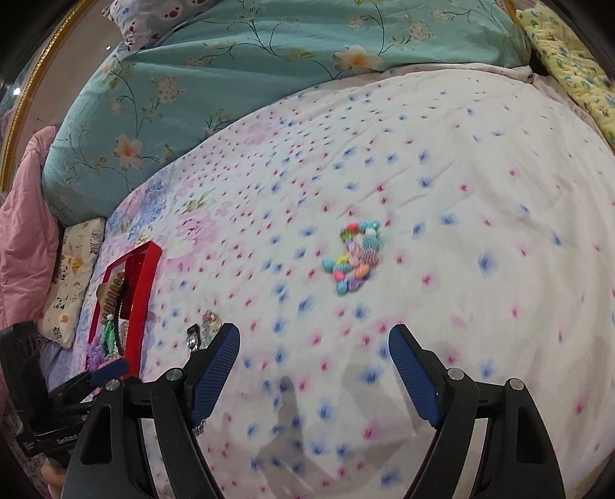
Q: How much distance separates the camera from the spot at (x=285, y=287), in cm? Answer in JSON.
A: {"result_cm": 21.0}
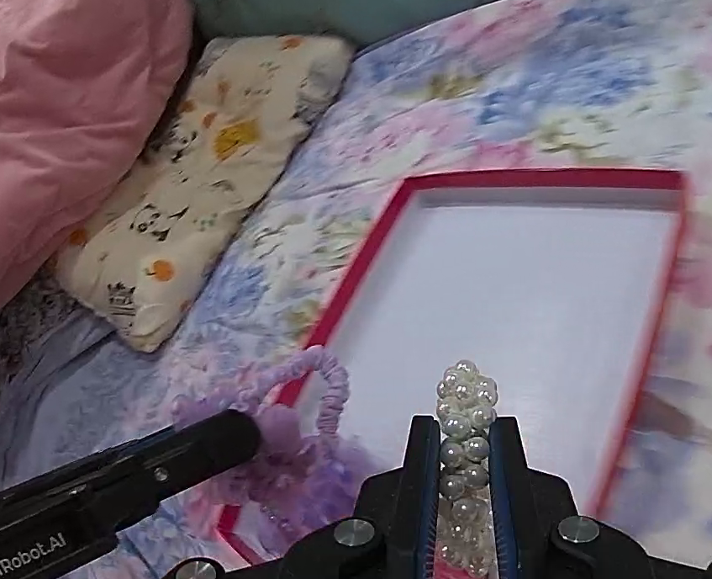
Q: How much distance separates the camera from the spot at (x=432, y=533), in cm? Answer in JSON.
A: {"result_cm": 8.3}
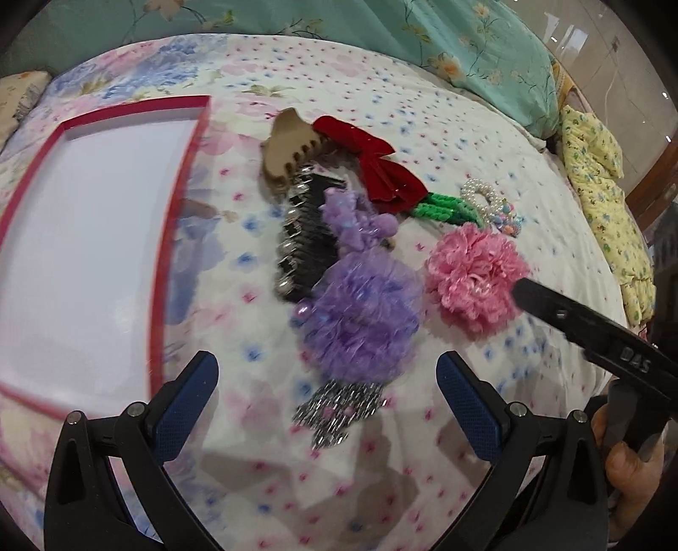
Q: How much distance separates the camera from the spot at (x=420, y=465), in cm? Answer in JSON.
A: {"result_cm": 13.0}
